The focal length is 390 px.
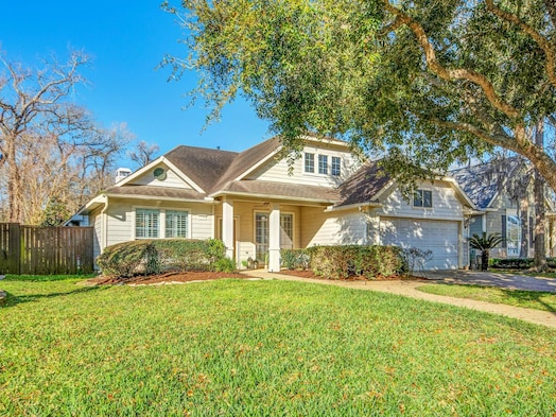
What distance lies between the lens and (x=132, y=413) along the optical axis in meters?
3.32

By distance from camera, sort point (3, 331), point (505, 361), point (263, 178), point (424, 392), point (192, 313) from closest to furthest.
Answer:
1. point (424, 392)
2. point (505, 361)
3. point (3, 331)
4. point (192, 313)
5. point (263, 178)

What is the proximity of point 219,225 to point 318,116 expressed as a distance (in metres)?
9.26

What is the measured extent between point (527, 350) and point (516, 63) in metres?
8.04

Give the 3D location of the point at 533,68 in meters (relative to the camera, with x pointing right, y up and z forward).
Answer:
(6.47, 3.55, 9.55)

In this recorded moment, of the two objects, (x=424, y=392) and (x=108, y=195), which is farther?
(x=108, y=195)

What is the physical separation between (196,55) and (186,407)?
7.72 meters

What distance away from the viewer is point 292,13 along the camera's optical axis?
7.49 metres

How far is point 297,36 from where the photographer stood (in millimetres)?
7318

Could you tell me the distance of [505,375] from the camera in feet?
13.4

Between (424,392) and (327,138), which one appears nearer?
(424,392)

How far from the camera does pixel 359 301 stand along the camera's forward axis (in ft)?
26.3

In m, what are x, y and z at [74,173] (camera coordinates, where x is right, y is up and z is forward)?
(-16.40, 2.84, 32.61)

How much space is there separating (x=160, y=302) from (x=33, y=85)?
27.8 metres

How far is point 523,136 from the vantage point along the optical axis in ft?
28.3

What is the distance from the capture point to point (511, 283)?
488 inches

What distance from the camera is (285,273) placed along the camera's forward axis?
49.7ft

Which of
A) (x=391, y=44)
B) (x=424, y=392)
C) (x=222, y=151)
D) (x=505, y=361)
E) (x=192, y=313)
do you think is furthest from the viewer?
(x=222, y=151)

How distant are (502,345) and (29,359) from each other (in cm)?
584

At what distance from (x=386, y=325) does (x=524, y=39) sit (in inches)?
310

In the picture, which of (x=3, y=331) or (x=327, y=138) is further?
(x=327, y=138)

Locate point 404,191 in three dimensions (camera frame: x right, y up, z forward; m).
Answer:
(4.42, 0.59, 13.38)

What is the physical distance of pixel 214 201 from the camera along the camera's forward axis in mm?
15654
